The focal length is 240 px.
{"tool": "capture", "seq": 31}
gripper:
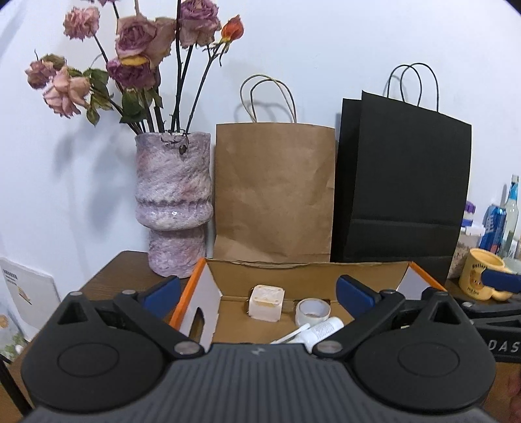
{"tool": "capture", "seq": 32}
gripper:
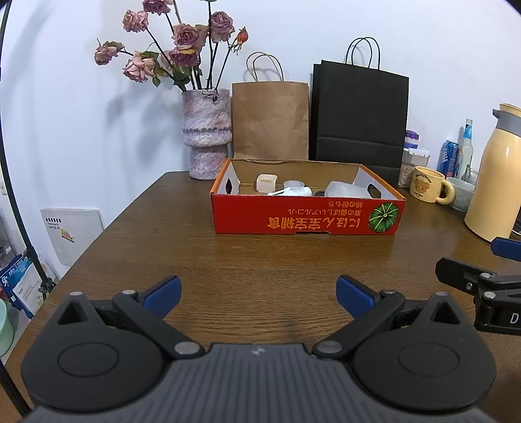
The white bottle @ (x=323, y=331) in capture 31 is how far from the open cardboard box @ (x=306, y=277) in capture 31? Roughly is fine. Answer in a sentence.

In the real scene, the open cardboard box @ (x=306, y=277) in capture 31 and the white bottle @ (x=323, y=331) in capture 31 are separated by 93 mm, point to point.

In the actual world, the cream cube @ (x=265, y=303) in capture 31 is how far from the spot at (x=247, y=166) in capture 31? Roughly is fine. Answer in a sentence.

The distance of the cream cube @ (x=265, y=303) in capture 31 from the spot at (x=247, y=166) in capture 31 is about 219 mm.

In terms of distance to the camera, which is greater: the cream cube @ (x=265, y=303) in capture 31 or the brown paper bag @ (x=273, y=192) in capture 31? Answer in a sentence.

Of the cream cube @ (x=265, y=303) in capture 31 and the brown paper bag @ (x=273, y=192) in capture 31, the one farther from the camera is the brown paper bag.

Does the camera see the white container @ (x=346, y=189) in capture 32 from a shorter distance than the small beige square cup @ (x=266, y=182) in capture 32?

Yes

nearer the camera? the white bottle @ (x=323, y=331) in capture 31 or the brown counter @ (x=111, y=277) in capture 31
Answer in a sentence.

Looking at the white bottle @ (x=323, y=331) in capture 31 and the brown counter @ (x=111, y=277) in capture 31, what sits nearer the lens is the white bottle.

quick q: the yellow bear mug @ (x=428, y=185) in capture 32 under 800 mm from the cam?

Yes

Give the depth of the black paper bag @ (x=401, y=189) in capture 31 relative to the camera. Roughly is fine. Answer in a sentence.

Relative to the camera, the black paper bag @ (x=401, y=189) in capture 31 sits at a depth of 341 mm.

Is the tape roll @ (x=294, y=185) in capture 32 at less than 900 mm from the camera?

Yes

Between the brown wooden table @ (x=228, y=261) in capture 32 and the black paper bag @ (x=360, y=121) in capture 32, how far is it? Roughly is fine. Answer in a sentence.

The 3D distance between the black paper bag @ (x=360, y=121) in capture 32 and the brown wooden table @ (x=228, y=261) in capture 32 comes to 477 mm.

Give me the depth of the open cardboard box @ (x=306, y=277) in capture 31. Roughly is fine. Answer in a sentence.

The camera sees the open cardboard box @ (x=306, y=277) in capture 31 at a depth of 336 mm.

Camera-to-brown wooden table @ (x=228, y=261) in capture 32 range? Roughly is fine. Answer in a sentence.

Judging by eye, the brown wooden table @ (x=228, y=261) in capture 32 is 335 mm from the camera.

